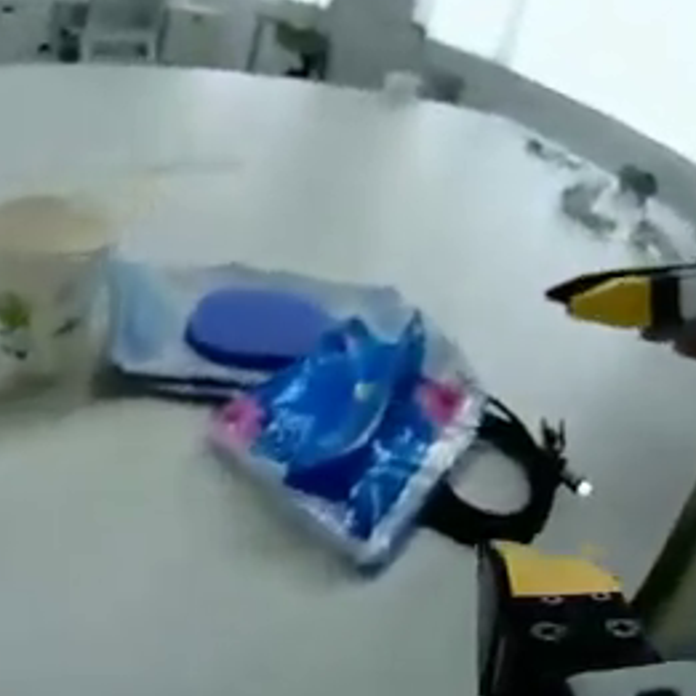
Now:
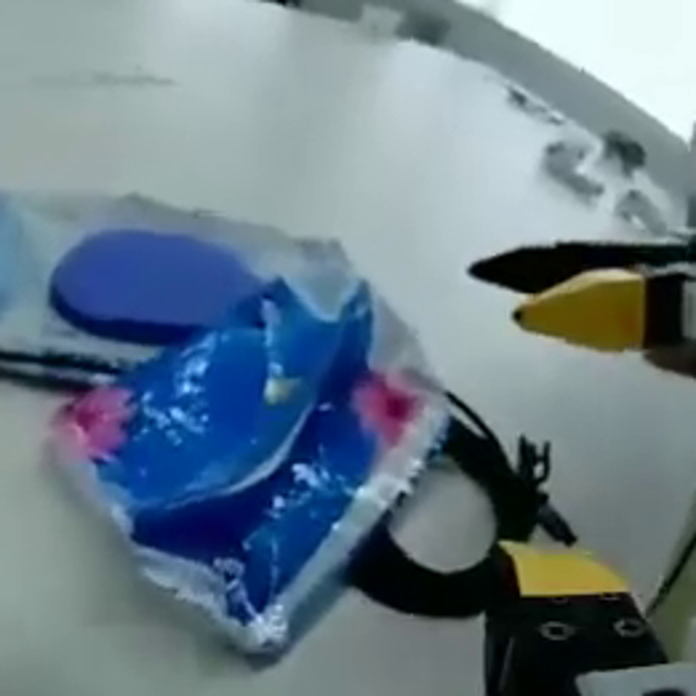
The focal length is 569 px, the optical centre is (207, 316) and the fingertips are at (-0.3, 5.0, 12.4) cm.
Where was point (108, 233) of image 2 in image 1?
[220, 291]
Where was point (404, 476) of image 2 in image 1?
[456, 447]
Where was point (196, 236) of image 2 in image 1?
[284, 290]
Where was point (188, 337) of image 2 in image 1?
[291, 362]
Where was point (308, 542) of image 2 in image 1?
[391, 494]
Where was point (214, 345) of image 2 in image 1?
[311, 365]
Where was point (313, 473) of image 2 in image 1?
[387, 449]
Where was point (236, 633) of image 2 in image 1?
[354, 549]
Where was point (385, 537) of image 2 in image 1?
[447, 490]
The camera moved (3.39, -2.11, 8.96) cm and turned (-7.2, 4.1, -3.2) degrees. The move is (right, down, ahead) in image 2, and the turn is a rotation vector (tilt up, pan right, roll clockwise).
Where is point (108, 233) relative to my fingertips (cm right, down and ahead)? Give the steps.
In image 1: (220, 291)
Lens distortion: small
Corrected for the turn = (220, 291) rotated by (7.2, -4.1, 3.2) degrees = (183, 218)
Shift in x = 183 - 108 = 75 px
Pixels from centre = 183 - 207 = -24 px
Depth = (focal length * move right - pixels from centre * move ahead) / shift = (569 * 3.39 - (-24) * 8.96) / 75 = (1928.91 - (-215.04)) / 75 = 2143.95 / 75 = 28.6 cm
Right of the camera = (x - centre x) * depth / focal length = (108 - 207) * 28.6 / 569 = -5.0 cm
Down from the camera = (y - centre y) * depth / focal length = (233 - 316) * 28.6 / 569 = -4.2 cm
From the fingertips = (right, down, depth) - fingertips = (-5.0, -4.2, 28.6) - (-0.3, 5.0, 12.4) = (-4.7, -9.2, 16.2) cm
If I closed now, would that point be between the fingertips? no
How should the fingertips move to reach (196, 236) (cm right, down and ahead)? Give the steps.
In image 1: (284, 290)
Lens distortion: small
Corrected for the turn = (284, 290) rotated by (7.2, -4.1, 3.2) degrees = (247, 221)
Shift in x = 247 - 196 = 51 px
Pixels from centre = 247 - 207 = 40 px
Depth = (focal length * move right - pixels from centre * move ahead) / shift = (569 * 3.39 - 40 * 8.96) / 51 = (1928.91 - 358.4) / 51 = 1570.51 / 51 = 30.8 cm
Right of the camera = (x - centre x) * depth / focal length = (196 - 207) * 30.8 / 569 = -0.6 cm
Down from the camera = (y - centre y) * depth / focal length = (236 - 316) * 30.8 / 569 = -4.3 cm
From the fingertips = (right, down, depth) - fingertips = (-0.6, -4.3, 30.8) - (-0.3, 5.0, 12.4) = (-0.3, -9.3, 18.4) cm
If I closed now, would that point be between the fingertips? no
